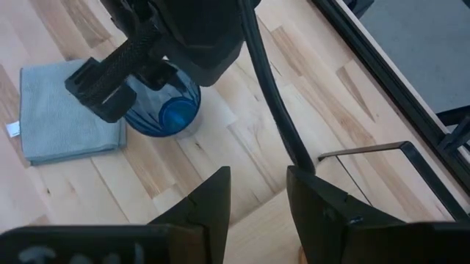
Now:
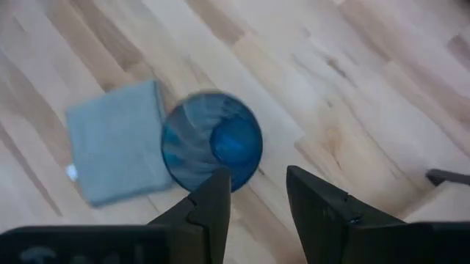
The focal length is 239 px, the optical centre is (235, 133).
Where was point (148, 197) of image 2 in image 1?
[91, 159]
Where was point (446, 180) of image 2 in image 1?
[326, 157]
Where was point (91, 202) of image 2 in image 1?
[29, 161]
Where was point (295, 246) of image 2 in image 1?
hidden
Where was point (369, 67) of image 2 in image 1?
[287, 77]
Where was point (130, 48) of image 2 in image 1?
[99, 29]
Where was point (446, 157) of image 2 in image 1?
[330, 147]
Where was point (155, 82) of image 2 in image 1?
hidden
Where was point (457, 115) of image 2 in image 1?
[339, 119]
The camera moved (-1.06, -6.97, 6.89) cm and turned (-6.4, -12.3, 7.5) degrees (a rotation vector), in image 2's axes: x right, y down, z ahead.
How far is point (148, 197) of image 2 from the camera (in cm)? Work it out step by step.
Match in image 1: (91, 159)
Lens distortion: small
Without the rotation = (91, 159) rotated by (6.4, 12.3, -7.5) degrees = (157, 145)
Disparity in y = 145 − 197 = -52 px
Pixels from centre = 145 − 133 = 12 px
Depth = (focal length × move down − pixels from centre × move ahead) / disparity = (239 × (-6.97) − 12 × 6.89) / (-52) = (-1665.83 − 82.68) / (-52) = -1748.51 / (-52) = 33.6 cm
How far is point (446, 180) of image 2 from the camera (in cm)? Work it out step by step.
Match in image 1: (326, 157)
Lens distortion: small
Without the rotation = (326, 157) rotated by (6.4, 12.3, -7.5) degrees = (392, 114)
Disparity in y = 114 − 180 = -66 px
Pixels from centre = 114 − 133 = -19 px
Depth = (focal length × move down − pixels from centre × move ahead) / disparity = (239 × (-6.97) − (-19) × 6.89) / (-66) = (-1665.83 − (-130.91)) / (-66) = -1534.92 / (-66) = 23.3 cm
